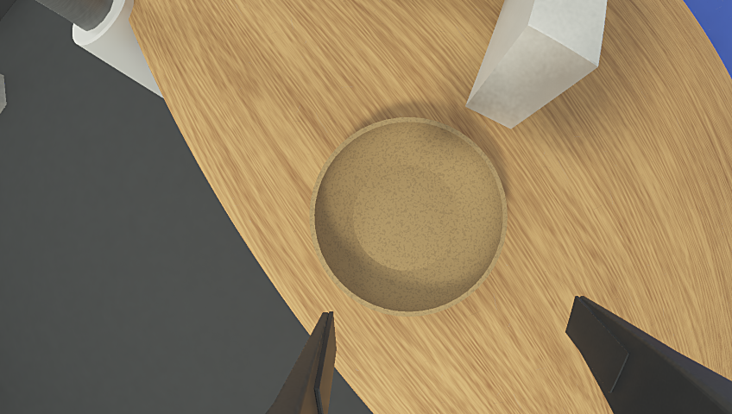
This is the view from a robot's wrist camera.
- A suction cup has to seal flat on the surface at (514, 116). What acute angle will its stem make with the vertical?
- 90°
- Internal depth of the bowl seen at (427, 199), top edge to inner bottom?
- 3 cm
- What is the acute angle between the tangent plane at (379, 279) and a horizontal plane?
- 38°
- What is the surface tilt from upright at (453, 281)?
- 38°
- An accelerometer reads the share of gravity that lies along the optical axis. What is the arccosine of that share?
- 3°
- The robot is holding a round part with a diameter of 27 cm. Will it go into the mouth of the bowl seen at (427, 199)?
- no
